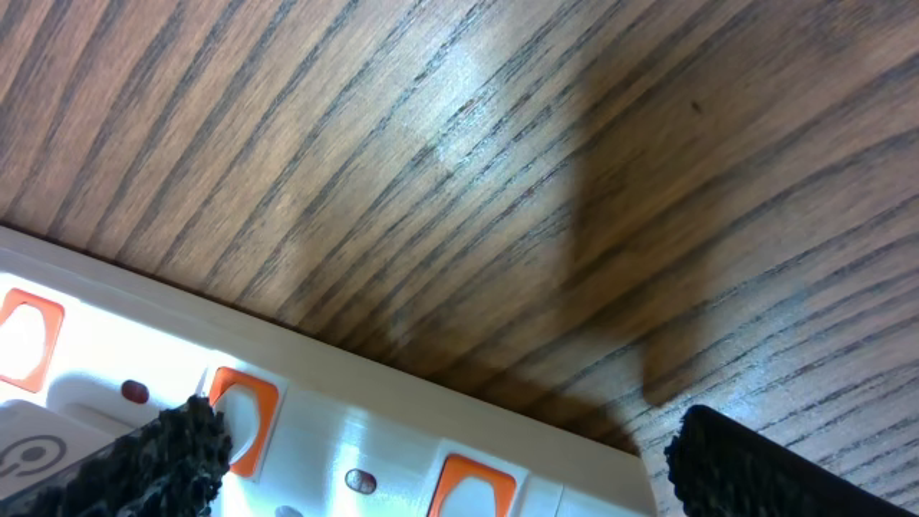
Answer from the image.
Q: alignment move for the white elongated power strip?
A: 1.9 cm left, 0.3 cm down
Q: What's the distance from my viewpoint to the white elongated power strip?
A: 9.6 cm
